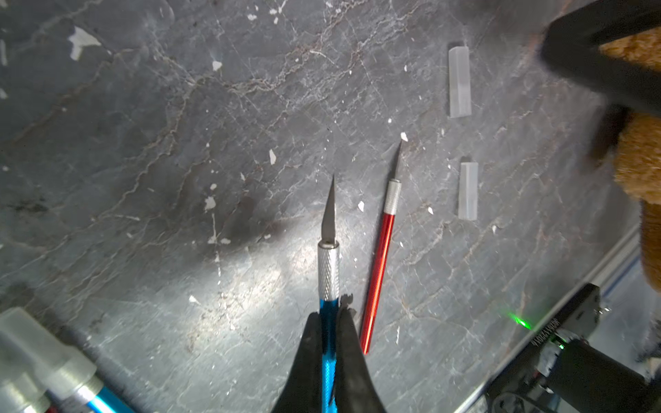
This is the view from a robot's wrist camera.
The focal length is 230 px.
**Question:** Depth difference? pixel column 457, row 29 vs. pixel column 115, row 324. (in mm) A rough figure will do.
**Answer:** 41

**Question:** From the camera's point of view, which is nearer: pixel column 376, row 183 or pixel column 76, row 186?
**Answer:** pixel column 76, row 186

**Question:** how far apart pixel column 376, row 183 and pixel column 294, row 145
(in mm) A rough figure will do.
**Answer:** 56

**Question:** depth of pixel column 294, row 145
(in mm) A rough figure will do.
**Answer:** 123

